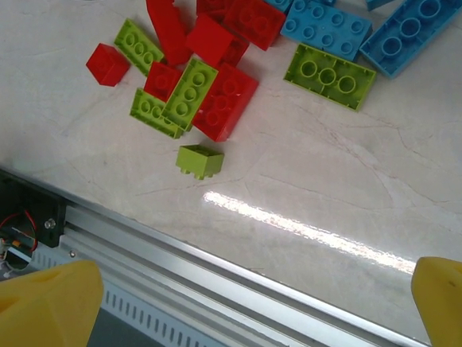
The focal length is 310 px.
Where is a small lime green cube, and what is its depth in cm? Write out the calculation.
Position in the image: (200, 160)
Edge pixels: (178, 155), (220, 169)
Size in the image = √((220 - 178)² + (169 - 155)²) = 44 px
Physical size ≈ 4.2 cm
Depth = focal length · physical size / size in the image = 310 · 4.2 / 44 = 29.6 cm
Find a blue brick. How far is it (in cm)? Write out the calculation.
Position in the image: (433, 4)
Edge pixels: (396, 9), (429, 41)
Size in the image = √((429 - 396)² + (41 - 9)²) = 46 px
Physical size ≈ 3.2 cm
Depth = focal length · physical size / size in the image = 310 · 3.2 / 46 = 21.6 cm
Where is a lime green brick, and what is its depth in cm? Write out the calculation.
Position in the image: (331, 76)
Edge pixels: (292, 60), (368, 92)
Size in the image = √((368 - 292)² + (92 - 60)²) = 82 px
Physical size ≈ 6.4 cm
Depth = focal length · physical size / size in the image = 310 · 6.4 / 82 = 24.2 cm
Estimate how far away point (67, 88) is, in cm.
38.5
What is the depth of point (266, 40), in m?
0.255
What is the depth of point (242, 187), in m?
0.299
